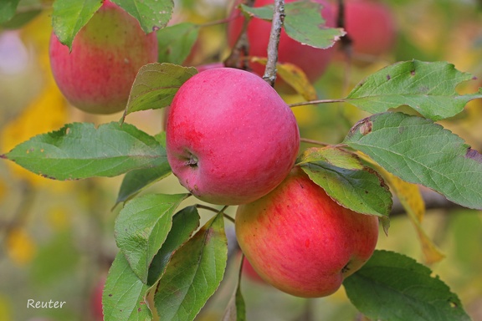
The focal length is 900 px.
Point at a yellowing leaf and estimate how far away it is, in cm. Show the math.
Pixel: (413, 213)
Edges: (380, 167), (438, 261)
Span in pixels = √((438 - 380)² + (261 - 167)²) = 110 px
True span ≈ 6.4 cm
Depth = focal length · true span / span in pixels = 900 · 6.4 / 110 = 52.4 cm
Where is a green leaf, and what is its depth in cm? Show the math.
Pixel: (89, 152)
Edges: (2, 155), (164, 149)
Span in pixels = √((164 - 2)² + (155 - 149)²) = 162 px
True span ≈ 8.6 cm
Depth = focal length · true span / span in pixels = 900 · 8.6 / 162 = 47.8 cm
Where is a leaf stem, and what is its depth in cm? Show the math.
Pixel: (317, 102)
Edges: (289, 104), (346, 99)
Span in pixels = √((346 - 289)² + (104 - 99)²) = 57 px
True span ≈ 3.0 cm
Depth = focal length · true span / span in pixels = 900 · 3.0 / 57 = 47.4 cm
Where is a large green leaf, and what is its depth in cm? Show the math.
Pixel: (414, 89)
Edges: (349, 94), (481, 92)
Span in pixels = √((481 - 349)² + (94 - 92)²) = 132 px
True span ≈ 6.7 cm
Depth = focal length · true span / span in pixels = 900 · 6.7 / 132 = 45.7 cm
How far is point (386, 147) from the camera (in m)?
0.434
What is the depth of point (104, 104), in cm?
50.9
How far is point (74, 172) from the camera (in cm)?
46.7
